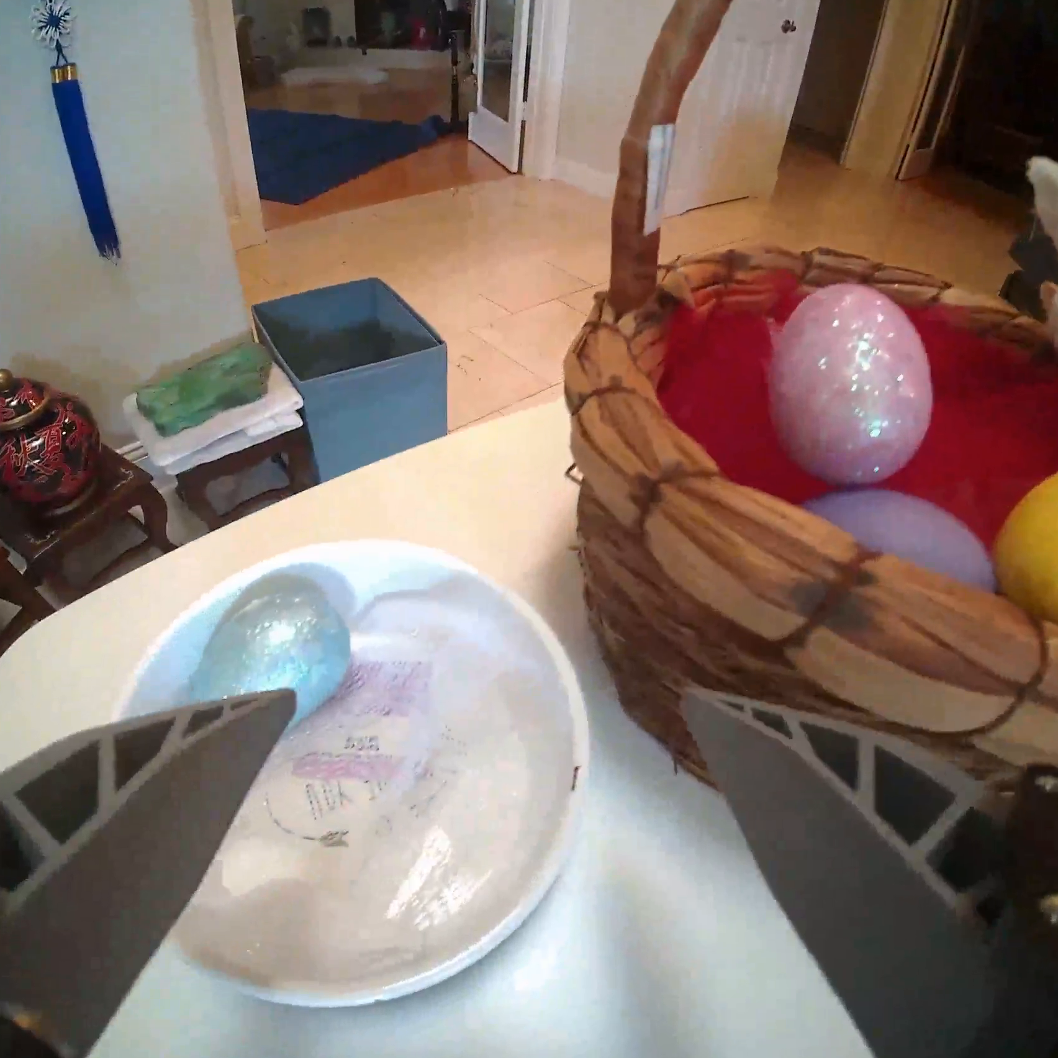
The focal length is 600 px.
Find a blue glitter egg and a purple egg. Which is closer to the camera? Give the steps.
Blue glitter egg: pixel (268, 654), depth ≈ 18.0 cm
Purple egg: pixel (896, 532), depth ≈ 13.0 cm
Compare the depths: 13.0 < 18.0
Closer to the camera: purple egg
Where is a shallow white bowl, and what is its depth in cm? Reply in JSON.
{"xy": [554, 864], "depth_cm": 14.4}
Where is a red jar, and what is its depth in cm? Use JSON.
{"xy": [38, 450], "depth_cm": 87.0}
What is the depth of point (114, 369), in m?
1.149
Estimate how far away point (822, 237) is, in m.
2.802
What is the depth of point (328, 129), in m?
3.664
